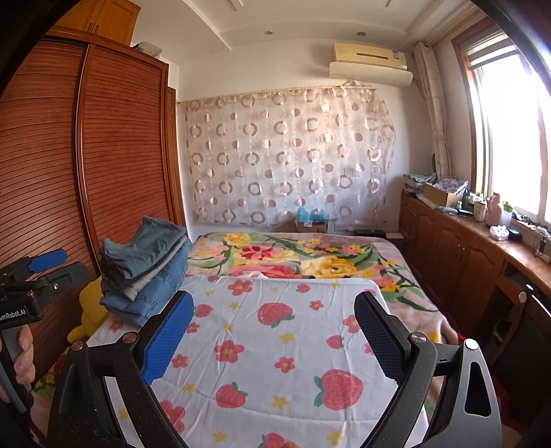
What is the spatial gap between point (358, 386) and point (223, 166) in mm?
2224

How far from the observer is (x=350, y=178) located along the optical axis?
6.604ft

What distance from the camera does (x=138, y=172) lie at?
3.438 ft

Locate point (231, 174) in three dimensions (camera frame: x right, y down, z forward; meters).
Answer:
(-0.437, -0.657, 2.186)

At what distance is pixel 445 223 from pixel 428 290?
0.585m

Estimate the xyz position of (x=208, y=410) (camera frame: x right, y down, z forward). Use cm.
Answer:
(-10.3, 27.1, 25.7)

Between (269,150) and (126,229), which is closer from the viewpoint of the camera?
(126,229)

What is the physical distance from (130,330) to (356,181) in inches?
83.14

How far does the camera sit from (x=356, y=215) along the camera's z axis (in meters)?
2.118

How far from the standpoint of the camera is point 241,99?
6.201 ft

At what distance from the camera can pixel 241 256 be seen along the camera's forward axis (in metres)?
1.358

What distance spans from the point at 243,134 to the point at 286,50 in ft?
3.460

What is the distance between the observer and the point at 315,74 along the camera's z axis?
1.706 m

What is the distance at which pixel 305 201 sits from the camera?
217.6 centimetres

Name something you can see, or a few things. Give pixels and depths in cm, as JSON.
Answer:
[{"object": "sheet", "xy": [282, 344], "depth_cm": 39.5}]

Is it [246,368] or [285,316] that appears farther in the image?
[285,316]

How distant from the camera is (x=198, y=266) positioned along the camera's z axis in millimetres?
1207

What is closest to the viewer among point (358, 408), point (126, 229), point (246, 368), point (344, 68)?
point (358, 408)
